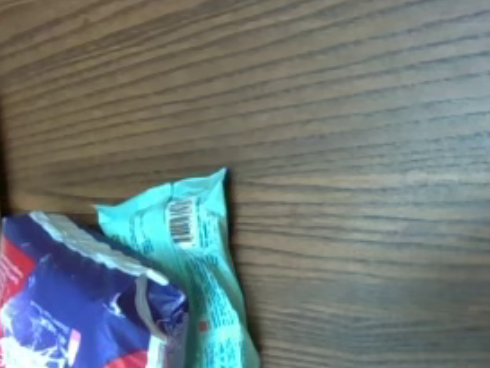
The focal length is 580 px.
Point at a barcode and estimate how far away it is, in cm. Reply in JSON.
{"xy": [180, 207], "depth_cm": 31.1}
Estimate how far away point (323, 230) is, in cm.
30.5
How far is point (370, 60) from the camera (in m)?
0.290
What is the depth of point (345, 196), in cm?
29.9
